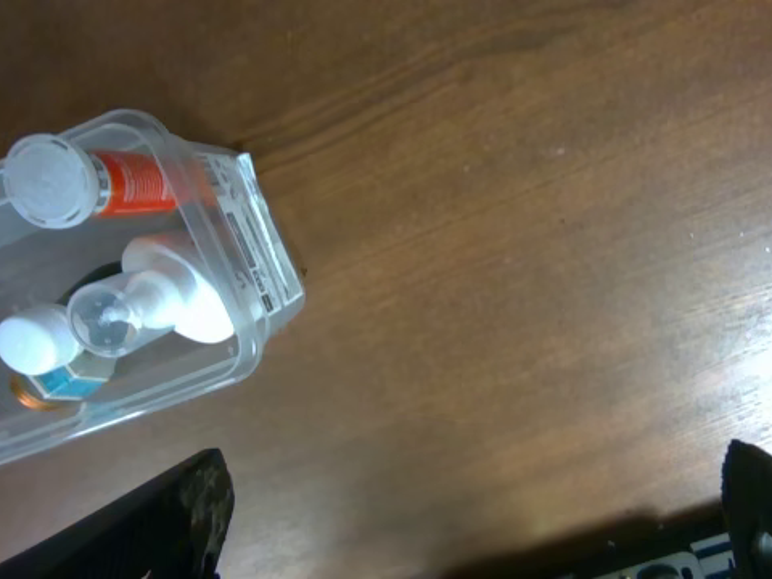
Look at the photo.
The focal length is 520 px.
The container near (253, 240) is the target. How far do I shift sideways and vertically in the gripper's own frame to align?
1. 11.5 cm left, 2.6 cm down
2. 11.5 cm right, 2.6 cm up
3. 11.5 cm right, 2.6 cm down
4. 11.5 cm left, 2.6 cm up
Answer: 1
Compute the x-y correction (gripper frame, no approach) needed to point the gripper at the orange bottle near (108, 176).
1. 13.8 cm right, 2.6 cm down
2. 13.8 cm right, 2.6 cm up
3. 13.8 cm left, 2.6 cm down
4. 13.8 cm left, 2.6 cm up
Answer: 4
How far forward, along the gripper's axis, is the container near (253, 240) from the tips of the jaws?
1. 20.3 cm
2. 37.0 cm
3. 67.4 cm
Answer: 1
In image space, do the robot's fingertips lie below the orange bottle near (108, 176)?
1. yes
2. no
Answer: 1
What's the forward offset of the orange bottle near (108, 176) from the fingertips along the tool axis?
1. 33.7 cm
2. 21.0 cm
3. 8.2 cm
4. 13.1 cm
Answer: 4
